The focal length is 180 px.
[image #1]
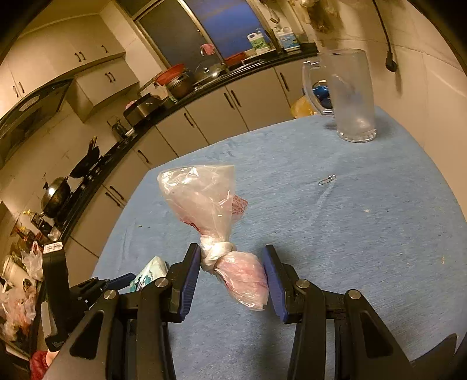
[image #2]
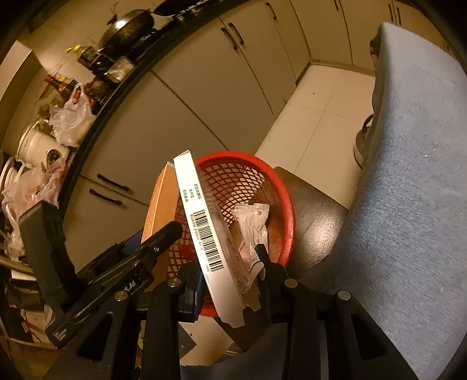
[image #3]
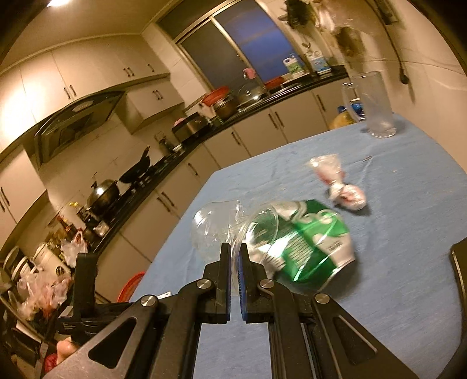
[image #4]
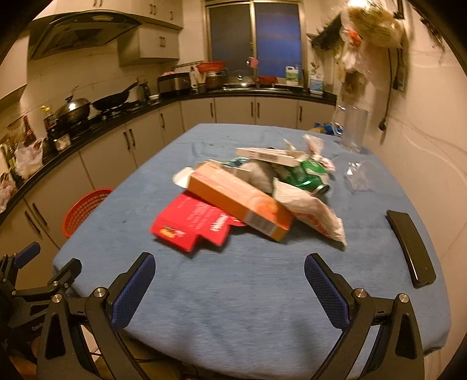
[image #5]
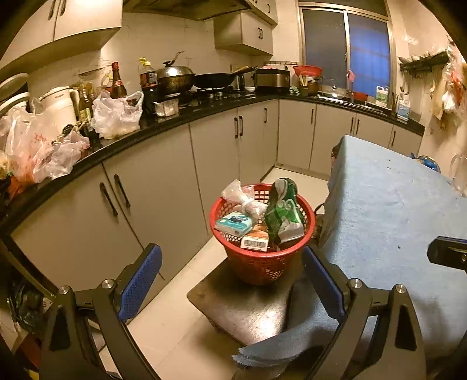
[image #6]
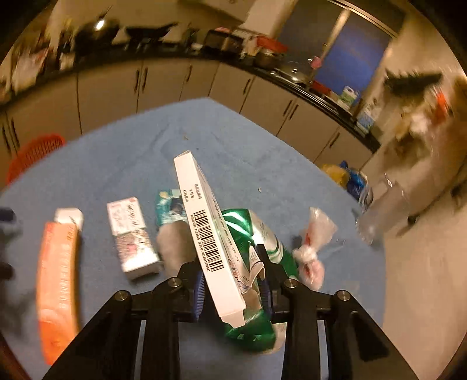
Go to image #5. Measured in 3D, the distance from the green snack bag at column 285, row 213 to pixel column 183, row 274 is 0.845 metres.
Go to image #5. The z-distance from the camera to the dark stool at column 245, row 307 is 0.357 metres.
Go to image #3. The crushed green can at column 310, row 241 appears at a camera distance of 0.173 metres.
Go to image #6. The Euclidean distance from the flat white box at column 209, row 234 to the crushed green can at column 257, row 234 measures 0.097 metres.
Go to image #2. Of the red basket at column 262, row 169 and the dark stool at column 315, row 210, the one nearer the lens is the red basket.
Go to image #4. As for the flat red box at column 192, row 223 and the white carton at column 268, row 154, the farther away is the white carton.
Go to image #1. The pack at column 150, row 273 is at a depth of 0.225 metres.
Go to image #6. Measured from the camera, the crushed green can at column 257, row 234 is 0.186 metres away.
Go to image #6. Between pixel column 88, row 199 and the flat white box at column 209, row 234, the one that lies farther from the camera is pixel column 88, row 199.
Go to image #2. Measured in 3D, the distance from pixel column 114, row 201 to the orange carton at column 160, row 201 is 0.464 metres.
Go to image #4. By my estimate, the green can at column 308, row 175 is 0.273 metres from the camera.
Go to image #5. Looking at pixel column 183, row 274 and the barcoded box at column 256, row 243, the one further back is pixel column 183, row 274.
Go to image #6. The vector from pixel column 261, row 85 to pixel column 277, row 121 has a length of 0.313 metres.
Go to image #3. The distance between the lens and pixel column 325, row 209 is 0.193 metres.
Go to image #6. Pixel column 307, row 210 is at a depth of 0.322 metres.
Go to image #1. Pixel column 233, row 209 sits 0.127 metres from the camera.
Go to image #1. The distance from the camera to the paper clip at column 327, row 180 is 0.222 metres.
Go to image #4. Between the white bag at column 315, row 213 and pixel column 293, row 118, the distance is 1.436 metres.
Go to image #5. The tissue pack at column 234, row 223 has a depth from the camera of 0.309 metres.
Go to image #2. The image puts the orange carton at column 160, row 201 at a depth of 0.178 metres.
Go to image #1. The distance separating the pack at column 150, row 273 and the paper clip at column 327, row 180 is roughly 0.282 metres.
